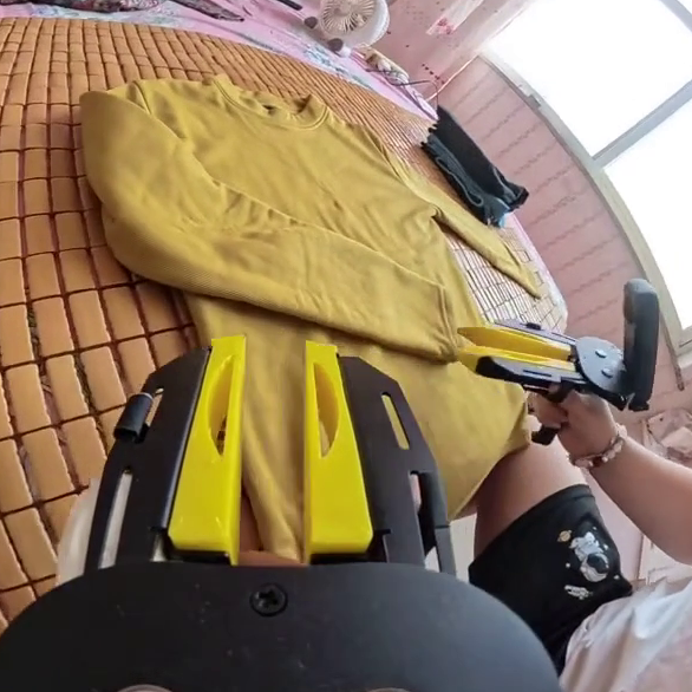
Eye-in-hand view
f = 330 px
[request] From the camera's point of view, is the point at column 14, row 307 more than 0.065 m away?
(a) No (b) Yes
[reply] b
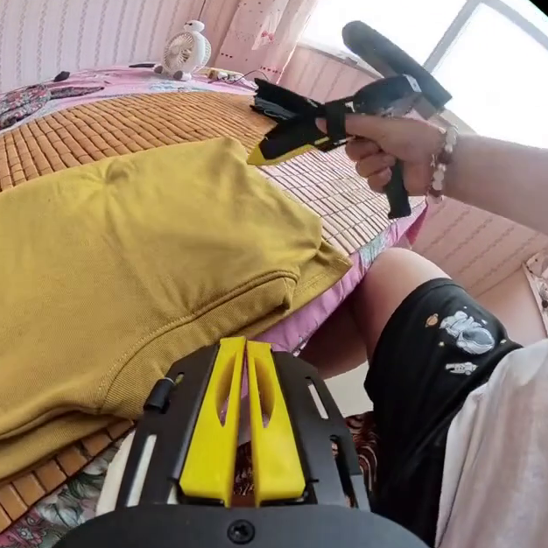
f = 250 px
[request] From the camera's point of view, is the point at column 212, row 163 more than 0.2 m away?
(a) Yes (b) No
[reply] a
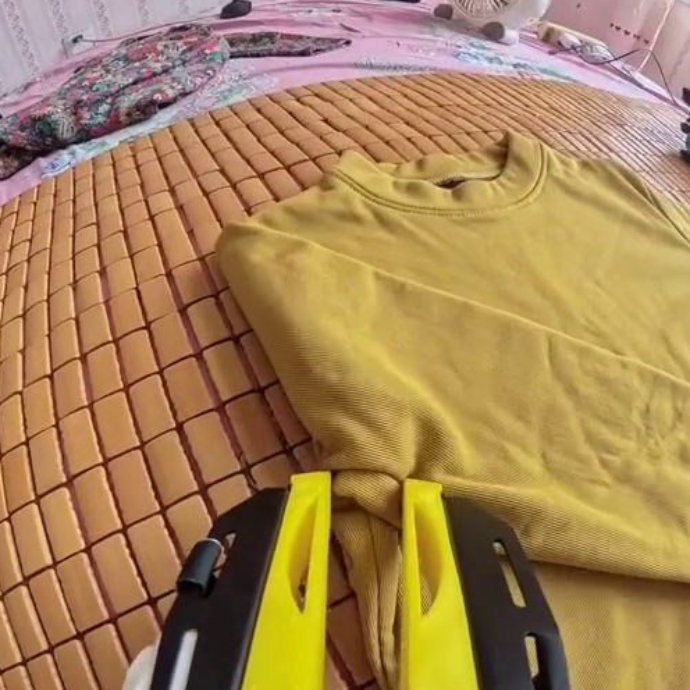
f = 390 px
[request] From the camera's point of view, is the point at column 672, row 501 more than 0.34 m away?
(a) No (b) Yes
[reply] a
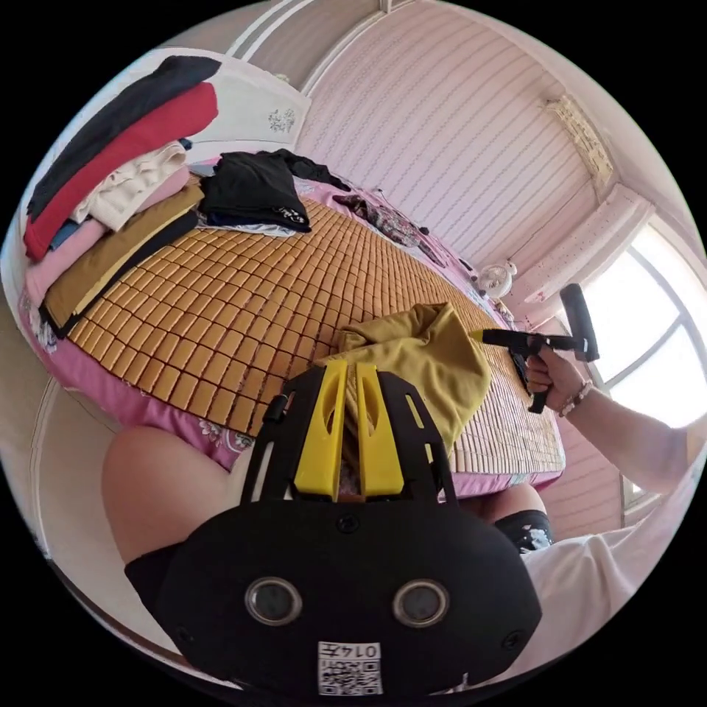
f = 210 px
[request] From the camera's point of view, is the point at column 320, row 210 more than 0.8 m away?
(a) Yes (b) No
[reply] b
